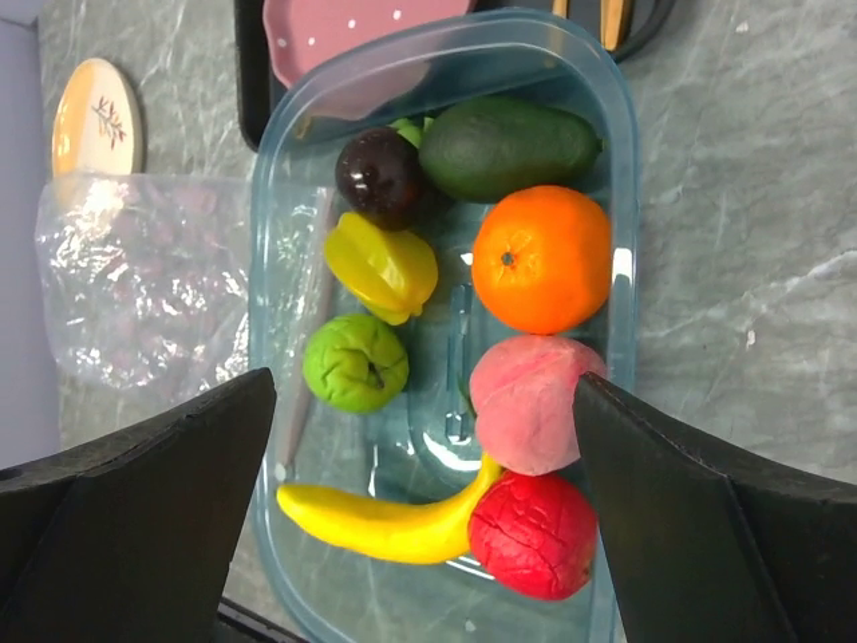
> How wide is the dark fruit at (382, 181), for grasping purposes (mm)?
62 millimetres or so.
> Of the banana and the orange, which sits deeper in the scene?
The banana is the more distant one.
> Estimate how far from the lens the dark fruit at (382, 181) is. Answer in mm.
Roughly 313 millimetres.
